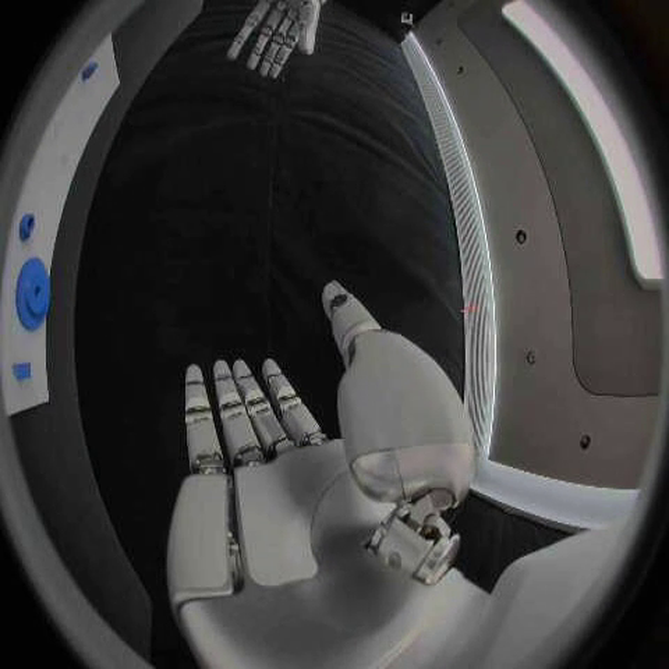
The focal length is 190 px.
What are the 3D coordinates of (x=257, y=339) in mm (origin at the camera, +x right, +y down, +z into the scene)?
(-235, 11, 592)

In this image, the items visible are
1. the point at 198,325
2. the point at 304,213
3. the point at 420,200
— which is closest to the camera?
the point at 198,325

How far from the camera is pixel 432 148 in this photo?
1.121 m

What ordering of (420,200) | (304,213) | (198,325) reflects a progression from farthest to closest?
(420,200) → (304,213) → (198,325)

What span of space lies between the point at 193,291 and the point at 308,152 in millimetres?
664

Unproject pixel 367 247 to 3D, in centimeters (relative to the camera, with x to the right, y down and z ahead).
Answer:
(17.0, -31.1, 78.6)

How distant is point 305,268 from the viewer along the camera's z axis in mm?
669

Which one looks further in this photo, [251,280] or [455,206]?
[455,206]

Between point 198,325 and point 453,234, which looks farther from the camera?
point 453,234

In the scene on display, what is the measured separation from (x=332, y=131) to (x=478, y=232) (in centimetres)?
110.0

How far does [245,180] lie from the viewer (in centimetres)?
57.9

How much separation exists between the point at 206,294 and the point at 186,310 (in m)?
0.080

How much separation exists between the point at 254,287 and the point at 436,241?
1.075 metres

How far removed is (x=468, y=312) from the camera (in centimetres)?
109.5

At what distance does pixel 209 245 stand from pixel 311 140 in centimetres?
59.9

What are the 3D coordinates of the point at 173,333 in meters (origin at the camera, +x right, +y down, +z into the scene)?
(-0.476, -0.004, 0.461)

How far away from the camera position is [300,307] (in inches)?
25.84

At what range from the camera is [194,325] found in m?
0.506

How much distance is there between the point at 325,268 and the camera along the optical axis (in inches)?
27.59

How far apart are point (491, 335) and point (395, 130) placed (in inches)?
50.32

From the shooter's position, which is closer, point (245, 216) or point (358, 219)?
point (245, 216)

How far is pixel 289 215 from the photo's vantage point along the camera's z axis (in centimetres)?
64.7

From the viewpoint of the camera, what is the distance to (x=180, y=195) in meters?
0.479
